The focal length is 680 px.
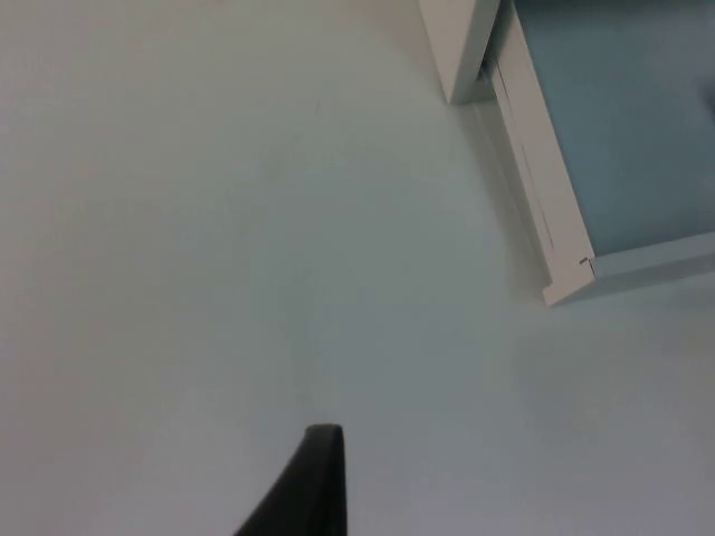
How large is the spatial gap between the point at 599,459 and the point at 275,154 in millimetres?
275

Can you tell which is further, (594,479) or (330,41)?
(330,41)

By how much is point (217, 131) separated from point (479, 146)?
0.581 feet

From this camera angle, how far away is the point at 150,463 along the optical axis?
1.255 ft

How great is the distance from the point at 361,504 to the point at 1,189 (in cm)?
29.7

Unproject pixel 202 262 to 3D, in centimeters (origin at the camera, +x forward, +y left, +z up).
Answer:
(42.6, 9.9, 1.1)

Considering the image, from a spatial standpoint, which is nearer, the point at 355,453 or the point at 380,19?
the point at 355,453

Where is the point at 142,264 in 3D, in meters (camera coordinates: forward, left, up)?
(0.424, 0.135, 0.010)

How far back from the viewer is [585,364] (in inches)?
16.32

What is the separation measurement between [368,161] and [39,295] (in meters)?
0.22

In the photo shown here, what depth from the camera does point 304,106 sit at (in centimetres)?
47.0

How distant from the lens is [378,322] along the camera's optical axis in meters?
0.42

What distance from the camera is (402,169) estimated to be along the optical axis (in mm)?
457

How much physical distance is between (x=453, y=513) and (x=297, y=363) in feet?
0.40

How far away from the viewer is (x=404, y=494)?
383 millimetres

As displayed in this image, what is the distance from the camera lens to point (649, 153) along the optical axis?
464 mm

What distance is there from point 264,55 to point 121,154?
0.12 meters

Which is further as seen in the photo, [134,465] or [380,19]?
[380,19]

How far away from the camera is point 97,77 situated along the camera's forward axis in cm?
47.2

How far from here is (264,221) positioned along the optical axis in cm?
43.8

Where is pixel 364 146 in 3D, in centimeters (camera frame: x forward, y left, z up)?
(46.1, -0.2, 9.0)
